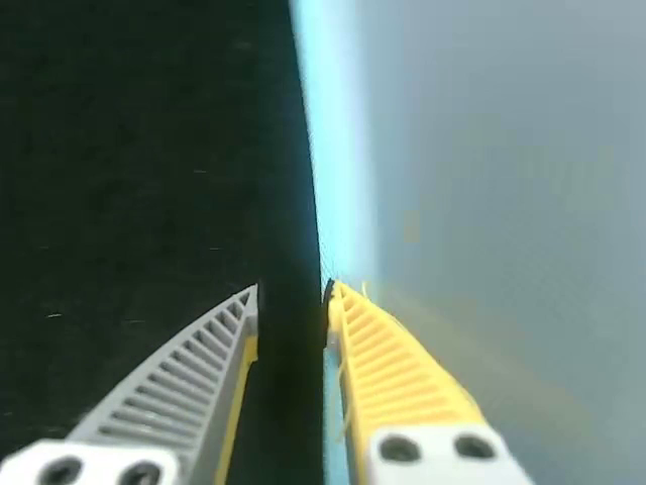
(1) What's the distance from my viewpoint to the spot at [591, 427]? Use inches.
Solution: roughly 5.3 inches
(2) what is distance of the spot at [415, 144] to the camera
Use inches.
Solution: roughly 6.1 inches
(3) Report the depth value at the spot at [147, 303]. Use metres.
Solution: roughly 0.144 metres
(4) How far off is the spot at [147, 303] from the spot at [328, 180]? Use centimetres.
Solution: roughly 7.1 centimetres
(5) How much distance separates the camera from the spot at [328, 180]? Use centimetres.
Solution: roughly 15.6 centimetres
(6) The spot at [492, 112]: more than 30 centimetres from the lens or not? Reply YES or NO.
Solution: NO
